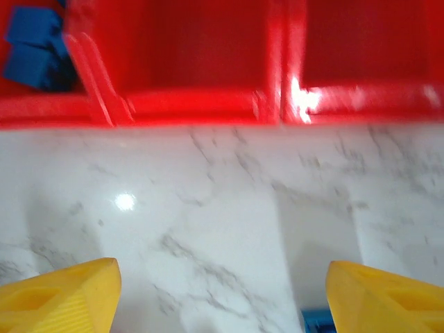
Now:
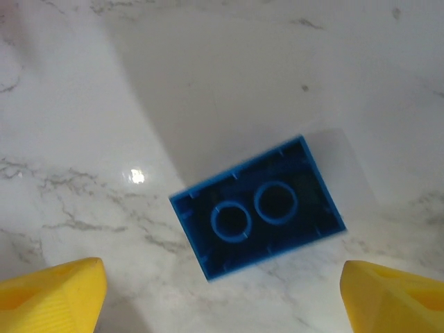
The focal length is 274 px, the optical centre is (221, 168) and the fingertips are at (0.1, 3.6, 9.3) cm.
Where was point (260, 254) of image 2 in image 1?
out of view
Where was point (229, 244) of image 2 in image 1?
out of view
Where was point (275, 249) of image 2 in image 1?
out of view
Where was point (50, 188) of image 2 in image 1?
[203, 273]
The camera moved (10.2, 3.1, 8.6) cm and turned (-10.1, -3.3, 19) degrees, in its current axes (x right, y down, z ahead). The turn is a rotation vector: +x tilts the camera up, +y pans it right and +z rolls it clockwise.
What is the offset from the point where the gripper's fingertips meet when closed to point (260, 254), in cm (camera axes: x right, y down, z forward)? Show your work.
Match in image 1: out of view, so can't triangulate
Depth ≈ 8.9 cm
Right of the camera = (x - centre x) * depth / focal length = (260 - 221) * 8.9 / 274 = 1.3 cm
Down from the camera = (y - centre y) * depth / focal length = (254 - 168) * 8.9 / 274 = 2.8 cm
Offset = (right, down, depth) - fingertips = (1.3, 2.8, 8.9) - (0.1, 3.6, 9.3) = (1.2, -0.8, -0.4) cm
Is that point where the fingertips would close? yes
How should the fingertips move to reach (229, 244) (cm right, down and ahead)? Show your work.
Match in image 1: out of view, so can't triangulate
Depth ≈ 10.1 cm
Right of the camera = (x - centre x) * depth / focal length = (229 - 221) * 10.1 / 274 = 0.3 cm
Down from the camera = (y - centre y) * depth / focal length = (244 - 168) * 10.1 / 274 = 2.8 cm
Offset = (right, down, depth) - fingertips = (0.3, 2.8, 10.1) - (0.1, 3.6, 9.3) = (0.2, -0.8, 0.8) cm
Is that point where the fingertips would close? maybe
